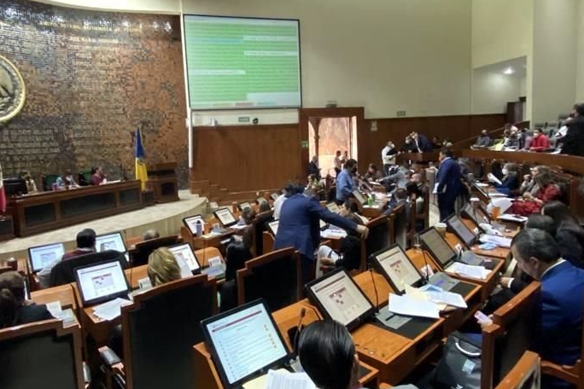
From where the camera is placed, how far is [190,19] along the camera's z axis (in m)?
12.1

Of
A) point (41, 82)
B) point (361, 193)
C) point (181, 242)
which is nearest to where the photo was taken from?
point (181, 242)

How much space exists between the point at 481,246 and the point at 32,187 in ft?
28.4

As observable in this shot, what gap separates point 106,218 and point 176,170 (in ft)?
9.86

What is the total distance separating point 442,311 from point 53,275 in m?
3.03

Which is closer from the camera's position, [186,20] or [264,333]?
[264,333]

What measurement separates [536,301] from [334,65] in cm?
1259

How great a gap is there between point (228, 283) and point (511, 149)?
30.7 feet

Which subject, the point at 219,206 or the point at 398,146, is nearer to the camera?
the point at 219,206

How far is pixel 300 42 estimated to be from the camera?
44.3 ft

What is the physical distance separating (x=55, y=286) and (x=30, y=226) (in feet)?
16.1

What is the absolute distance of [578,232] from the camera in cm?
335

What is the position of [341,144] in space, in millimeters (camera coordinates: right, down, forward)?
(1683, -1699, 15889)

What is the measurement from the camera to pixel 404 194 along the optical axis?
22.7 feet

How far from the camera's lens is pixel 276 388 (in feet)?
5.72

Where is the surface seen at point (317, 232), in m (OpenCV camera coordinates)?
(0.23, 0.37, 4.38)

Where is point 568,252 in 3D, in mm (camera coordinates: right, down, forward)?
(1884, 406, 3238)

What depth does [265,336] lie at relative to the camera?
1.99m

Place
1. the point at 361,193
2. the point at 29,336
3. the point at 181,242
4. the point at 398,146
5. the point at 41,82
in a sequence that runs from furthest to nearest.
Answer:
the point at 398,146, the point at 41,82, the point at 361,193, the point at 181,242, the point at 29,336

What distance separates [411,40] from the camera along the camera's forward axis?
48.8ft

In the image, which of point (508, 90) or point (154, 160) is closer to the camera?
point (154, 160)

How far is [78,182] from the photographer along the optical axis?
1054cm

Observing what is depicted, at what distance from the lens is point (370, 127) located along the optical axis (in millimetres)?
14553
